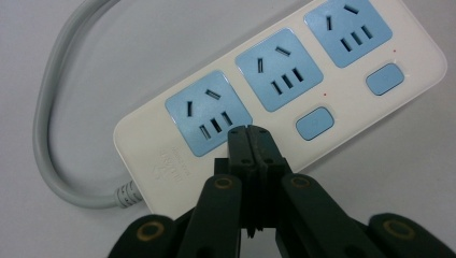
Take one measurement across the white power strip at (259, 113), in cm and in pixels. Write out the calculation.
True size ≈ 16.4 cm
Opposite edges: (138, 188), (414, 19)
Size in pixels = √((414 − 138)² + (188 − 19)²) = 324 px
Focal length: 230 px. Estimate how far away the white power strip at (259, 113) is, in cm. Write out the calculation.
Distance from the camera = focal length × true size / size in pixels = 230 × 16.4 / 324 = 11.6 cm
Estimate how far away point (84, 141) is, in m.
0.150
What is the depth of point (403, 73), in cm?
11.6
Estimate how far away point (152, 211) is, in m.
0.115
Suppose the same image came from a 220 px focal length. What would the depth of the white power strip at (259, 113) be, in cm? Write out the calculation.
Distance from the camera = focal length × true size / size in pixels = 220 × 16.4 / 324 = 11.1 cm
